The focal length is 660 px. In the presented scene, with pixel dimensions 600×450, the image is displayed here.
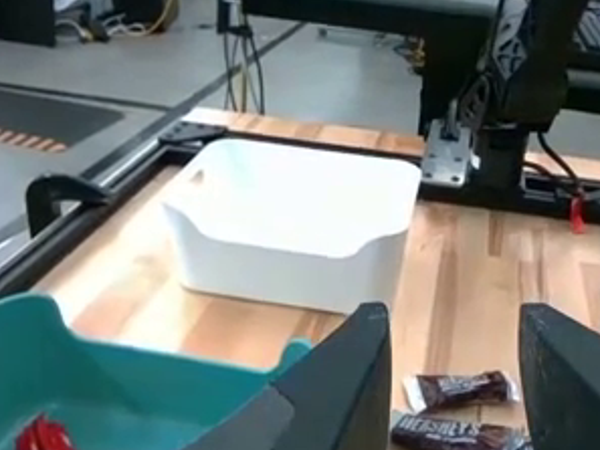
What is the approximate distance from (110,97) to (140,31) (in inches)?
48.66

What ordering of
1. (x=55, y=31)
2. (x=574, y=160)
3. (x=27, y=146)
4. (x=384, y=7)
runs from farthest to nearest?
1. (x=55, y=31)
2. (x=27, y=146)
3. (x=384, y=7)
4. (x=574, y=160)

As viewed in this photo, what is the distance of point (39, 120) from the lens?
3.140m

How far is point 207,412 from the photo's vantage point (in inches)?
16.14

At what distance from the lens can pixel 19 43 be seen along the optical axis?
162.22 inches

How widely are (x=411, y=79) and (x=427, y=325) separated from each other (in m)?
3.411

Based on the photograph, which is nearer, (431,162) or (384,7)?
(431,162)

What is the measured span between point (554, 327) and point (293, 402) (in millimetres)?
41

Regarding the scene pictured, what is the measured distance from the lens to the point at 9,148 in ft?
9.428

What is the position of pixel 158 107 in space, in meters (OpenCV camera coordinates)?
(-0.671, -0.570, 3.307)

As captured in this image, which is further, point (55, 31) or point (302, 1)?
point (55, 31)

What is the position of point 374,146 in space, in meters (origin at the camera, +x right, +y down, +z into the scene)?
(0.096, -0.099, 0.817)

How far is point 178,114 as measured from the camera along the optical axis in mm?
3235

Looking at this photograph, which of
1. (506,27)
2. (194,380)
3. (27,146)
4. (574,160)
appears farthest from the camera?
(27,146)

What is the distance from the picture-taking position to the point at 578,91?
3.034 feet

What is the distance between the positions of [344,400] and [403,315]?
1.508 ft

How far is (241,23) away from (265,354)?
30.20 inches

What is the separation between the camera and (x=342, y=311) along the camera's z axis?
20.37 inches

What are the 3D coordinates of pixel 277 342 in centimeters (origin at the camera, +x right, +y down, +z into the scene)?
(-1.5, 8.7, 49.4)

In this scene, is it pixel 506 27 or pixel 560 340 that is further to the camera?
pixel 506 27

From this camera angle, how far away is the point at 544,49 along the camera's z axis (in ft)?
1.825

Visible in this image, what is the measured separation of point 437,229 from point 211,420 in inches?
12.62

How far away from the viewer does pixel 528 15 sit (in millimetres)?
563
